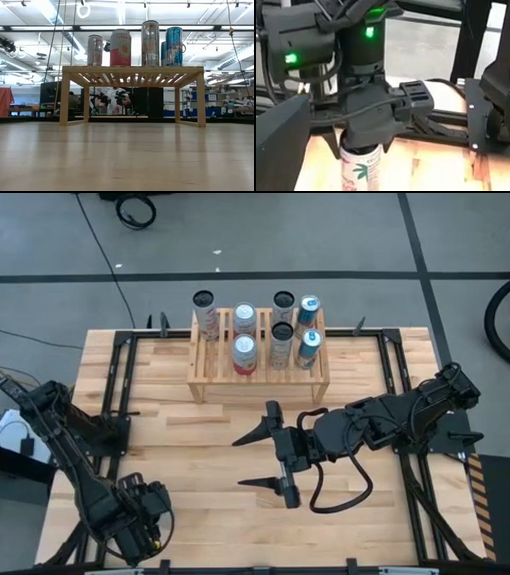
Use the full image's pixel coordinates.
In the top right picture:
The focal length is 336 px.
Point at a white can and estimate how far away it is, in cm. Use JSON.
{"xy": [360, 184], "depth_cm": 45.4}
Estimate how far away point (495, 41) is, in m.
2.58
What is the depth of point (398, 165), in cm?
59.8
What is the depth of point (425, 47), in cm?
249.9
